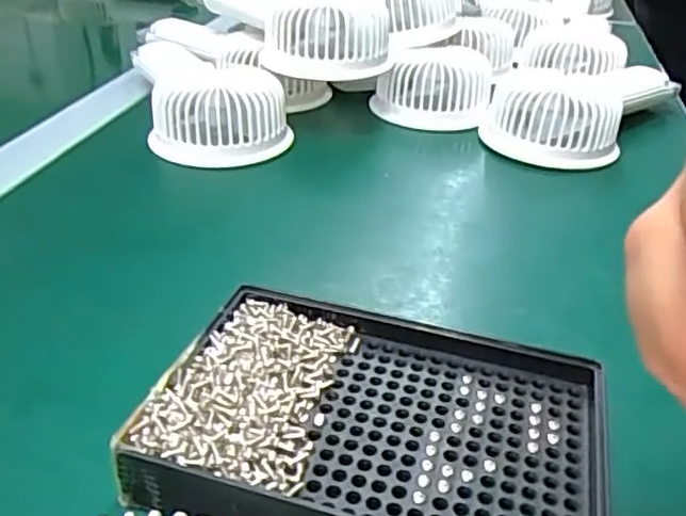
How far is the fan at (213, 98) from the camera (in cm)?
45.7
